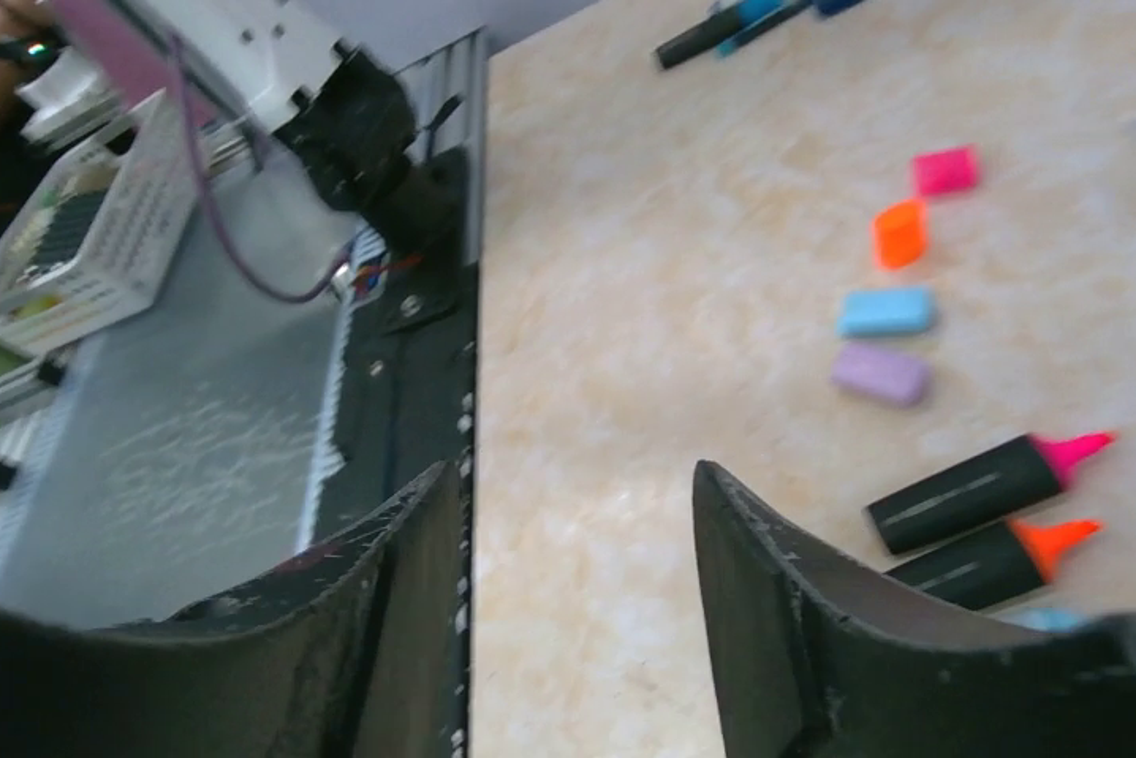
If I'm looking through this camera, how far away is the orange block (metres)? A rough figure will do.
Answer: 0.34
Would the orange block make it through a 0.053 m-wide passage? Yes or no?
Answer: yes
